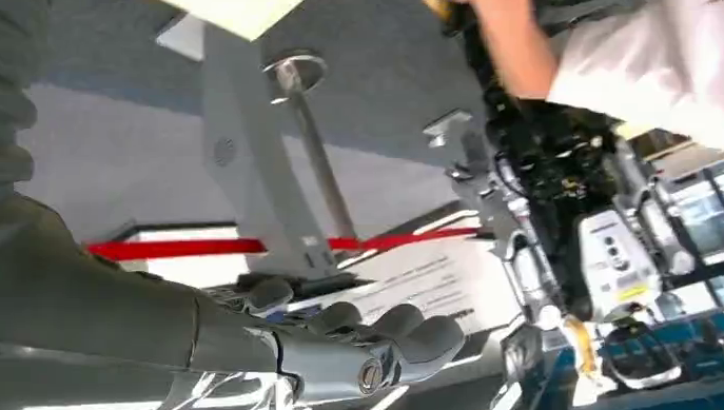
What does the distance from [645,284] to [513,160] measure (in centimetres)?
67.2

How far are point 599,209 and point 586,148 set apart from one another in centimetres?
29.2

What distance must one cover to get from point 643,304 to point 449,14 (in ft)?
4.937

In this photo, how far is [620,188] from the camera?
1955mm

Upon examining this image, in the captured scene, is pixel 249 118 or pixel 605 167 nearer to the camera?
pixel 249 118

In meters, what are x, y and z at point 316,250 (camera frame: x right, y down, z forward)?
(-0.138, 0.137, 1.377)

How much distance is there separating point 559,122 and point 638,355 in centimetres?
98.1

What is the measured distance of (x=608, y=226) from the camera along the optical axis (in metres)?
1.772

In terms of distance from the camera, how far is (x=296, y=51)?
80.78 inches

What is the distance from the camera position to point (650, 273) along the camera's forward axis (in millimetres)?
1740

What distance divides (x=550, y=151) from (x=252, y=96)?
1261mm

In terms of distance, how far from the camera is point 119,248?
0.997 meters

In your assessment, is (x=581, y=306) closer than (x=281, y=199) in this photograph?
No

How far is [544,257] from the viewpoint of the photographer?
1864mm

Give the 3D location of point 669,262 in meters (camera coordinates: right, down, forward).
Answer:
(1.223, 0.231, 1.853)

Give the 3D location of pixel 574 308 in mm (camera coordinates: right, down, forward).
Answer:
(825, 401, 1802)

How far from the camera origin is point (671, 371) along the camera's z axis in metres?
1.720

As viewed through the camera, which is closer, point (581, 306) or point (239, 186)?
point (239, 186)

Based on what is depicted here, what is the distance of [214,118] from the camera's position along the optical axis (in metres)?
1.430

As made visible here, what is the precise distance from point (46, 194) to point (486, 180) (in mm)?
2191

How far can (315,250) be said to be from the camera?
4.516 ft
